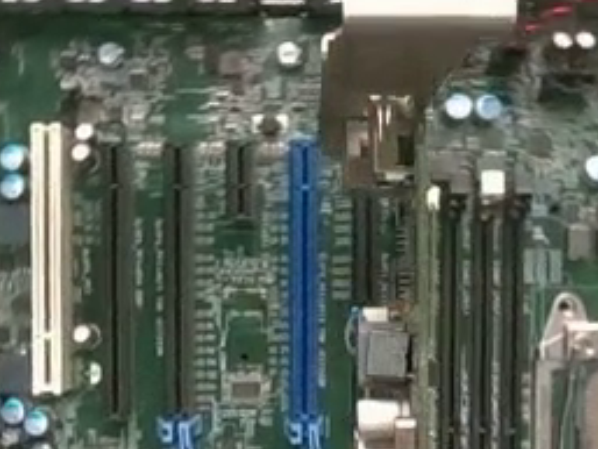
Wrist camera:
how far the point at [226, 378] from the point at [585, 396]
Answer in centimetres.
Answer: Around 11.9 centimetres.
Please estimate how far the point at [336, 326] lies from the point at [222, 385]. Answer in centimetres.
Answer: The distance is about 4.2 centimetres.
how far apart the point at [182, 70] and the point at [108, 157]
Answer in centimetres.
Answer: About 3.8 centimetres.
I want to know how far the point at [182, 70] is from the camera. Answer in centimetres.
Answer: 30.7 centimetres, roughly.
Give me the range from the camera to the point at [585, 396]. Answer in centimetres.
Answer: Estimated at 29.7 centimetres.
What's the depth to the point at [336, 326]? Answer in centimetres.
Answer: Maybe 30.0 centimetres.
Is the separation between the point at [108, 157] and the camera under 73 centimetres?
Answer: Yes
